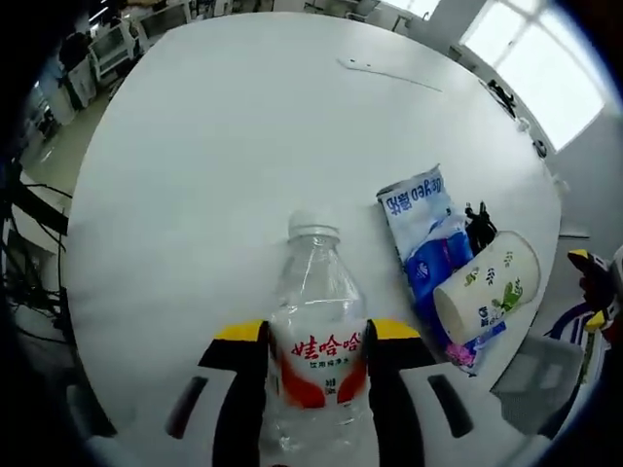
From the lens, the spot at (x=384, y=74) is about 30.5 cm away.
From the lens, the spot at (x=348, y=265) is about 16.2 cm away.
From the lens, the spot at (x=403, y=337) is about 8.2 cm away.
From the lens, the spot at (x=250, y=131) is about 18.8 cm away.
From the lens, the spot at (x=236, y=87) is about 21.1 cm away.
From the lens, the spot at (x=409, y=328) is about 8.9 cm away.
